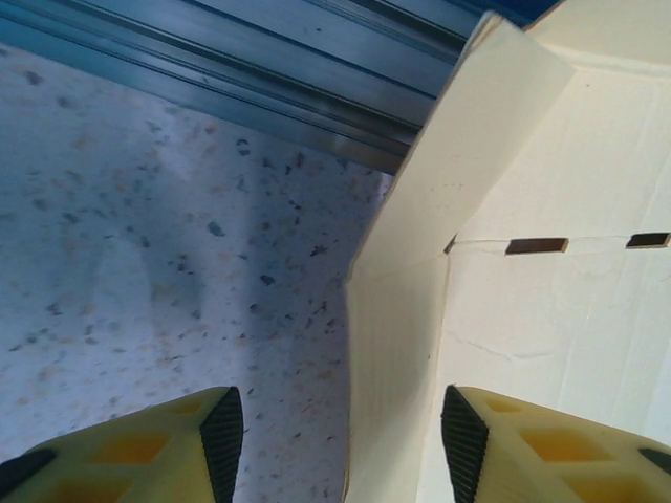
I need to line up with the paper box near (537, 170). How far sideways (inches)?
2.0 in right
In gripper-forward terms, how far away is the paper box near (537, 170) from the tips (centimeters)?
3.8 cm
